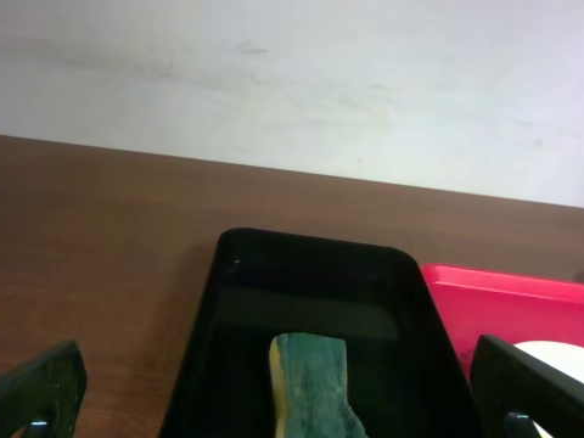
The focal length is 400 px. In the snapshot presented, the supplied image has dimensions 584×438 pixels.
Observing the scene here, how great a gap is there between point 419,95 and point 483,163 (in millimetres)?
160

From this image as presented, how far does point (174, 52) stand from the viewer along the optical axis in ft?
1.761

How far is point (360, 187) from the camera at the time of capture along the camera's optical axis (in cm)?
61.4

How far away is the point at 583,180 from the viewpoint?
2.127 ft

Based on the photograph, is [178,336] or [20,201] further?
[20,201]

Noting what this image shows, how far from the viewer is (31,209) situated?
1.417 feet

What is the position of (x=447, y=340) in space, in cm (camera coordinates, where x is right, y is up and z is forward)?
(11.5, -9.0, 29.6)

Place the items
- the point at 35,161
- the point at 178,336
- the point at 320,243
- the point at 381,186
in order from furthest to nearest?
the point at 381,186
the point at 35,161
the point at 320,243
the point at 178,336

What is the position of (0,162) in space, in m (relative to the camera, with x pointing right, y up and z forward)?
(-0.392, 0.076, 0.516)

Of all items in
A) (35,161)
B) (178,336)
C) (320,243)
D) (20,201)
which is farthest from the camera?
(35,161)

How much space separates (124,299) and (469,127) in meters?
0.530

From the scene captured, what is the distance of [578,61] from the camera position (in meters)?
0.555

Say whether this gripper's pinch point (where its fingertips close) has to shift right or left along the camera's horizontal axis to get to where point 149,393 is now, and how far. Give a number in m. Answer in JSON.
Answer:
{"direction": "left", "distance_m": 0.094}

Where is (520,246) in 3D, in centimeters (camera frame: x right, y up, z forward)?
(30.0, -3.6, 52.5)

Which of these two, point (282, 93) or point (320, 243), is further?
point (282, 93)

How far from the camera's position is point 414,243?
491mm

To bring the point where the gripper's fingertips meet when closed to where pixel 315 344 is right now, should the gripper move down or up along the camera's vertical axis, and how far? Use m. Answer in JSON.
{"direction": "down", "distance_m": 0.056}

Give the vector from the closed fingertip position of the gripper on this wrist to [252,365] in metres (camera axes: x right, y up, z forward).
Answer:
(-0.026, -0.076, 0.199)

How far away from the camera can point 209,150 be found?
23.97 inches

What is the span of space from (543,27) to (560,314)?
1.247ft

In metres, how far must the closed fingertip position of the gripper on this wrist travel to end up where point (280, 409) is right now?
0.176

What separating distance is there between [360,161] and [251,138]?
0.573 ft

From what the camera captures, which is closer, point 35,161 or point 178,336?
point 178,336

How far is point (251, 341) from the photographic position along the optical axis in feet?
1.029

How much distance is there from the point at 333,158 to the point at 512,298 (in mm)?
317

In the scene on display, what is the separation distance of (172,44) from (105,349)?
414mm

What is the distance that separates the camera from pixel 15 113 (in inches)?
22.55
